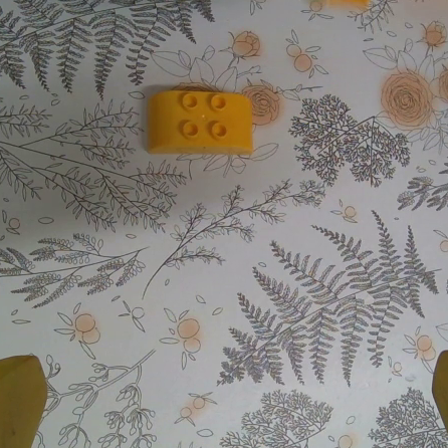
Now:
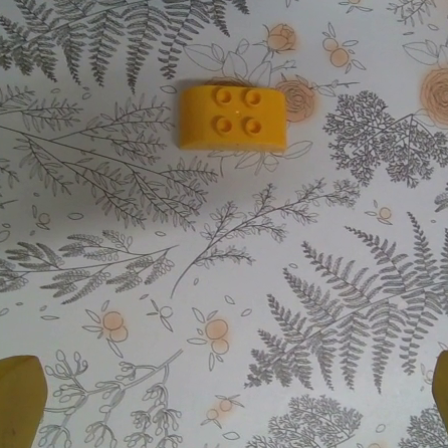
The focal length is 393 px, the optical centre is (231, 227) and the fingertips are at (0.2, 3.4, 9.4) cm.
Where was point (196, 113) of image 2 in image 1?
[163, 118]
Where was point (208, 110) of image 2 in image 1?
[175, 115]
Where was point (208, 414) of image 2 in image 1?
[181, 412]
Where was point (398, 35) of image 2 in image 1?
[358, 41]
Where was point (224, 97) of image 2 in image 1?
[190, 102]
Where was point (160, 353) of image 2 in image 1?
[132, 353]
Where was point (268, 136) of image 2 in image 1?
[234, 139]
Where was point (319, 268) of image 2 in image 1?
[288, 266]
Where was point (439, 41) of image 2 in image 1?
[397, 47]
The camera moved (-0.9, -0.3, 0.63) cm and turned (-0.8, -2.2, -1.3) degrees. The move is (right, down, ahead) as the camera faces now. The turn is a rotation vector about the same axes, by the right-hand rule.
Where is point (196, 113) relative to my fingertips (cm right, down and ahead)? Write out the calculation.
Same point in image 1: (163, 118)
Lens distortion: small
Corrected for the turn = (163, 118) rotated by (0.8, 2.2, 1.3) degrees = (181, 111)
Shift in x = 181 - 196 = -15 px
Pixels from centre = 181 - 231 = -50 px
Depth = (focal length · move right - pixels from centre · move ahead) / shift = (393 · (-0.9) - (-50) · 0.63) / (-15) = (-353.7 - (-31.5)) / (-15) = -322.2 / (-15) = 21.5 cm
Right of the camera = (x - centre x) · depth / focal length = (196 - 231) · 21.5 / 393 = -1.9 cm
Down from the camera = (y - centre y) · depth / focal length = (113 - 227) · 21.5 / 393 = -6.2 cm
Offset = (right, down, depth) - fingertips = (-1.9, -6.2, 21.5) - (0.2, 3.4, 9.4) = (-2.1, -9.6, 12.1) cm
Between the fingers? no
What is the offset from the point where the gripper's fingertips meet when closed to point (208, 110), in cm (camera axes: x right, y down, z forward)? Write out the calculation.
Same point in image 1: (175, 115)
Lens distortion: small
Corrected for the turn = (175, 115) rotated by (0.8, 2.2, 1.3) degrees = (193, 109)
Shift in x = 193 - 208 = -15 px
Pixels from centre = 193 - 231 = -38 px
Depth = (focal length · move right - pixels from centre · move ahead) / shift = (393 · (-0.9) - (-38) · 0.63) / (-15) = (-353.7 - (-23.94)) / (-15) = -329.76 / (-15) = 22.0 cm
Right of the camera = (x - centre x) · depth / focal length = (208 - 231) · 22.0 / 393 = -1.3 cm
Down from the camera = (y - centre y) · depth / focal length = (110 - 227) · 22.0 / 393 = -6.5 cm
Offset = (right, down, depth) - fingertips = (-1.3, -6.5, 22.0) - (0.2, 3.4, 9.4) = (-1.5, -9.9, 12.6) cm
Between the fingers? no
